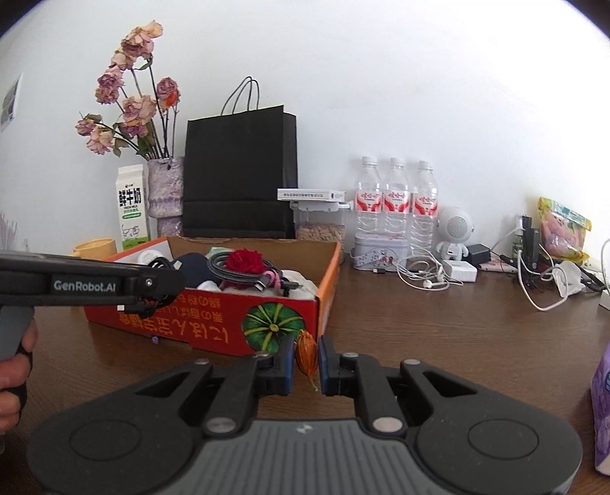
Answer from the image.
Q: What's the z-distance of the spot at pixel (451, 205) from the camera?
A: 58.9cm
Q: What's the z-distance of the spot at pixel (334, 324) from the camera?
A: 33.6cm
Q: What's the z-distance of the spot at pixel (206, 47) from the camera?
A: 57.5cm
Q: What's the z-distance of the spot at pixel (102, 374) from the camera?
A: 21.5cm
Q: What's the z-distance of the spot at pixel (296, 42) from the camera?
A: 53.7cm
